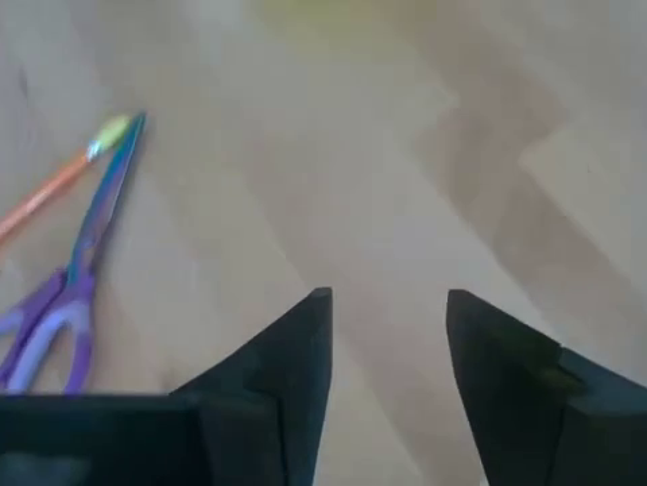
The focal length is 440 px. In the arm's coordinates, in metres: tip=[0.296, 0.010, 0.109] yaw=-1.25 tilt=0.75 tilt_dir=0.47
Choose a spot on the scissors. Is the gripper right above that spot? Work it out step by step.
Scissors: pixel (55, 309)
Where the gripper would land: (404, 367)
Gap right in the image ≈ -0.188 m
Gap up in the image ≈ 0.030 m
Image right, in the arm's axes = (cos(yaw), sin(yaw)) = (cos(-1.25), sin(-1.25)) = (0.315, -0.949)
Image up, in the arm's axes = (-sin(yaw), cos(yaw)) = (0.949, 0.315)
Move = gap right × image right + gap up × image up = -0.188 × (0.315, -0.949) + 0.030 × (0.949, 0.315) = (-0.031, 0.188) m
Target = tip + move = (0.296, 0.010) + (-0.031, 0.188) = (0.265, 0.198) m
Distance to move = √((-0.031)² + 0.188²) = 0.191 m
Lined up (within 0.02 m)? 0.191 ≥ 0.02, so no
